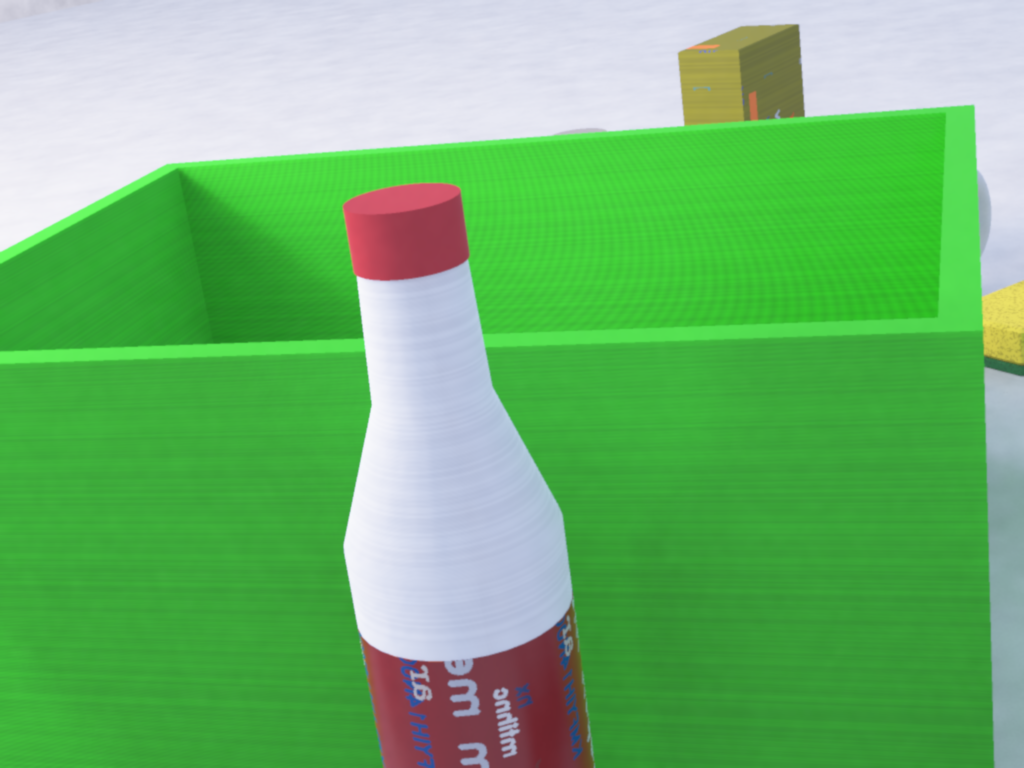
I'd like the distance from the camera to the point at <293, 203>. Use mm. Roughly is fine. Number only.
787
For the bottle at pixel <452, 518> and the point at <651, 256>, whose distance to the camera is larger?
point at <651, 256>
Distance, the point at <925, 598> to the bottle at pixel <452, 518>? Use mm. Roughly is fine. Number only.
153
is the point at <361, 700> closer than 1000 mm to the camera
Yes
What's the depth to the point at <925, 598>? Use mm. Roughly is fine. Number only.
462
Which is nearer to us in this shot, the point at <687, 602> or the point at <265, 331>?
point at <687, 602>
